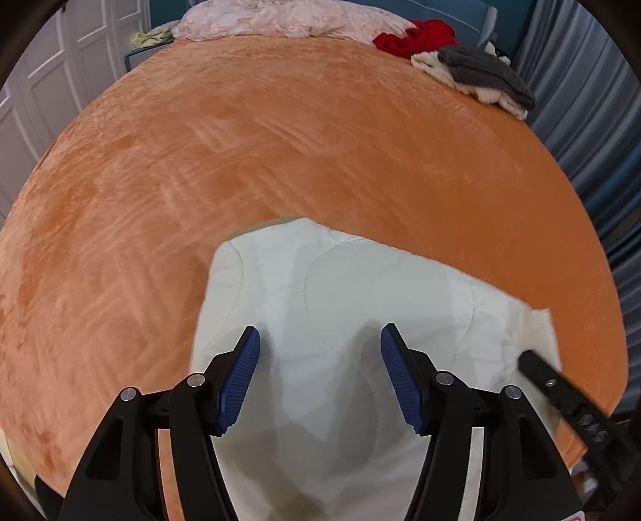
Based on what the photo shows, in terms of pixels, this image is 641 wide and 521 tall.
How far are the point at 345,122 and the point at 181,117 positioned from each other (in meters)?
0.294

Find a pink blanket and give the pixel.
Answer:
[289,17]

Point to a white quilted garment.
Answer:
(320, 289)

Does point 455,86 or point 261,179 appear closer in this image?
point 261,179

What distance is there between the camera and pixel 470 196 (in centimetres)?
32.3

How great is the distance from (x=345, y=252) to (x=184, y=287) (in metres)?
0.155

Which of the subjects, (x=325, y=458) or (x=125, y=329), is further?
(x=125, y=329)

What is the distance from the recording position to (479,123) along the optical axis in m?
0.497

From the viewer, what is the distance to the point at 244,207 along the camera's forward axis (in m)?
0.256

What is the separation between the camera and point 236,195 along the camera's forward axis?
261 mm

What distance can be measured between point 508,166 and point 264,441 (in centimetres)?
64.6

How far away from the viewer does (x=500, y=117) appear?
0.600m

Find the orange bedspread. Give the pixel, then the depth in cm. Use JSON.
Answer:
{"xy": [280, 140], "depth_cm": 31.4}

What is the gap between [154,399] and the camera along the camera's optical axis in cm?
6.4

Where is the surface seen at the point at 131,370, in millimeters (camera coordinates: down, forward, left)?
(92, 164, 174)

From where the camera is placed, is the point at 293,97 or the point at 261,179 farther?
the point at 293,97

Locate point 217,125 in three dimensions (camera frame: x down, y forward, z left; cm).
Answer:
(-22.9, 32.0, 16.6)

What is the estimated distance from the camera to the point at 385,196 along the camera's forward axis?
0.290 m

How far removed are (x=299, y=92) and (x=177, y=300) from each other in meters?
0.435

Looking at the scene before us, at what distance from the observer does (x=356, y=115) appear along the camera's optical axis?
14.72 inches
